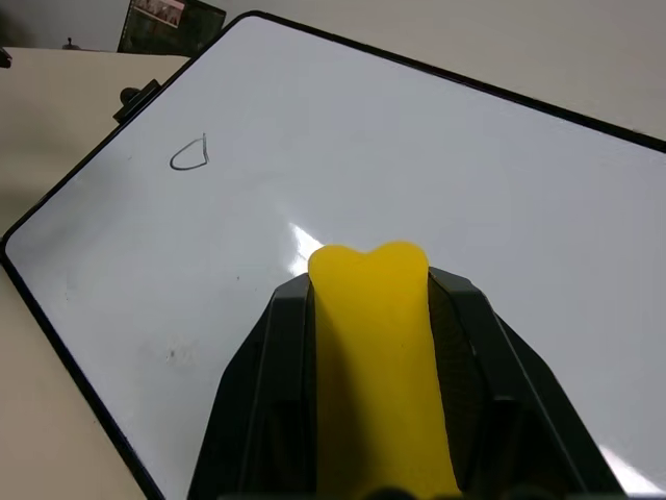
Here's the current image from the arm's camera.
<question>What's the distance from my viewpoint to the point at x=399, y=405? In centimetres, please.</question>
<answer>Roughly 8.4 centimetres.</answer>
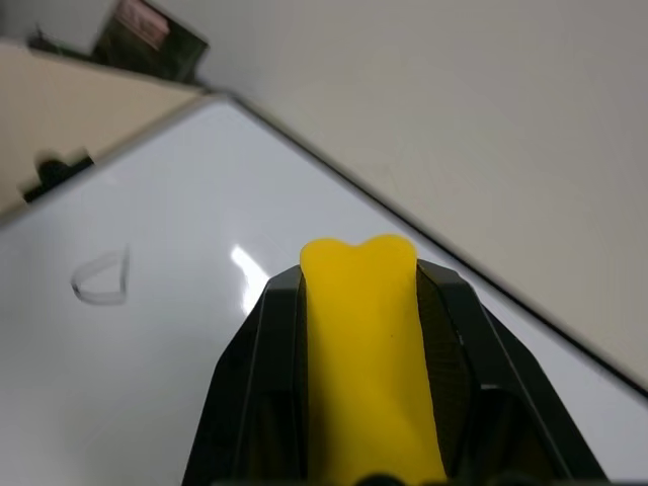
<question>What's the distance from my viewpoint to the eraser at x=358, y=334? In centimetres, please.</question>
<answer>Roughly 9.0 centimetres.</answer>
